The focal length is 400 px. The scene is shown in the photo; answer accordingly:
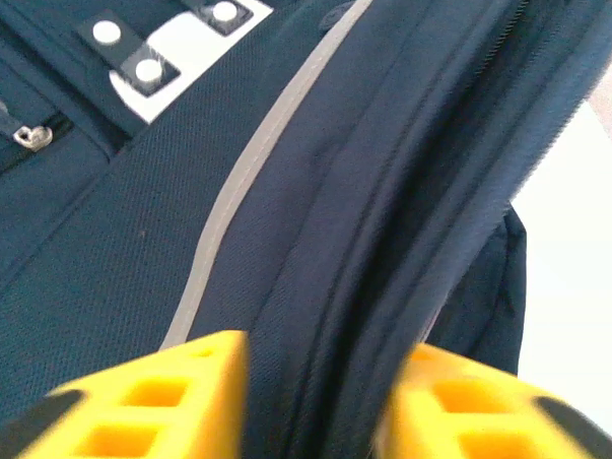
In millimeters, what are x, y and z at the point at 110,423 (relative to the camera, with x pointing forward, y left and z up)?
(59, 29, -29)

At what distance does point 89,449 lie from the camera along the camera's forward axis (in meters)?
0.057

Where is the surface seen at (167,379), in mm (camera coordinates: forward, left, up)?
(71, 25, -27)

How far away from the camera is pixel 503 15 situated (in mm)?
67

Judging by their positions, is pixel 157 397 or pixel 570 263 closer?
pixel 157 397

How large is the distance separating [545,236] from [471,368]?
34.2 cm

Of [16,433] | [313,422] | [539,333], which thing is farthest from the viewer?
[539,333]

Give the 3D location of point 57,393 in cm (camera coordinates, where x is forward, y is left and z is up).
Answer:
(6.5, 4.1, -2.7)

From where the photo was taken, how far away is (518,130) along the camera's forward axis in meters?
0.063

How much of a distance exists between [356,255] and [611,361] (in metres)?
0.402

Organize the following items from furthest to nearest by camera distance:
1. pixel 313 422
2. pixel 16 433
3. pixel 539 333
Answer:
pixel 539 333, pixel 313 422, pixel 16 433

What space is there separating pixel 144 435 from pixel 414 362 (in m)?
0.049

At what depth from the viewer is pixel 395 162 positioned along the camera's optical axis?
7.2 cm

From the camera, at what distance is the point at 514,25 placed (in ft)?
0.221

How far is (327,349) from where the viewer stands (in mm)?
74

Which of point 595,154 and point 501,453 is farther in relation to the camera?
point 595,154

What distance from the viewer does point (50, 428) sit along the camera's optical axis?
0.056 metres

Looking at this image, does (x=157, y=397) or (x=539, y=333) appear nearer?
(x=157, y=397)

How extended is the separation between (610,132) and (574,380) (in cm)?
25.9

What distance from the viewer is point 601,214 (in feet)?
1.263

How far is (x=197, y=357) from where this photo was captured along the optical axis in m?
0.077

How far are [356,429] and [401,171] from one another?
0.154ft

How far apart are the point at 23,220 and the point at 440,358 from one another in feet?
0.578
